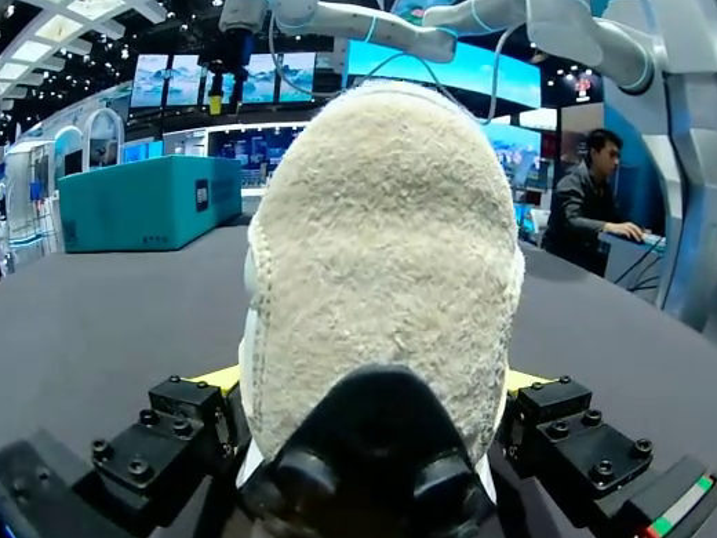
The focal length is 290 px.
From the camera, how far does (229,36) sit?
15.92 inches

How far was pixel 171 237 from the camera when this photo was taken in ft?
1.204

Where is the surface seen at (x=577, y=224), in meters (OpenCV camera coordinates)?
(0.978, -0.199, 1.034)

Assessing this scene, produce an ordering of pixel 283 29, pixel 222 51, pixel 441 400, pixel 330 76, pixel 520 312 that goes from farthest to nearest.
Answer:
pixel 330 76
pixel 283 29
pixel 222 51
pixel 520 312
pixel 441 400

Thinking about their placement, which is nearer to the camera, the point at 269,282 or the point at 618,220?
the point at 269,282

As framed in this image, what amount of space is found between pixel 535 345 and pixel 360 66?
8.437 ft

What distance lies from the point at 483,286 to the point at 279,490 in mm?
59

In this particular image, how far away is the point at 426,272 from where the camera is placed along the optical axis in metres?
0.056

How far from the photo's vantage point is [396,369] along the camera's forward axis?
50 millimetres

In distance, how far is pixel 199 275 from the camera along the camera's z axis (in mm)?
295

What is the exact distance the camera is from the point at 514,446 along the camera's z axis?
0.067m

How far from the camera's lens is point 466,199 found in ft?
0.191

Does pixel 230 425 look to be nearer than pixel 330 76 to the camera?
Yes

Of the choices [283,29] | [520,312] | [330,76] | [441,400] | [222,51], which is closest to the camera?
[441,400]

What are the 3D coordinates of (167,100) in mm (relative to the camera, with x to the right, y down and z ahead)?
(-3725, -3138, 3969)

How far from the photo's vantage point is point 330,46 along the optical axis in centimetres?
406.3

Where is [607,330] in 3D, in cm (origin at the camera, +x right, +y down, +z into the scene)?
(21.6, 5.6, 18.3)

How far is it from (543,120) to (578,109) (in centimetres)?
67.8

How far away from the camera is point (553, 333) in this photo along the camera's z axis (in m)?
0.190

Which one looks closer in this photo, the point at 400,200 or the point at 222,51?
the point at 400,200

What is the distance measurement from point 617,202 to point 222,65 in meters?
1.847

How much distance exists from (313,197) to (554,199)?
5.160 ft

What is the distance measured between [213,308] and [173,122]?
595.2 cm
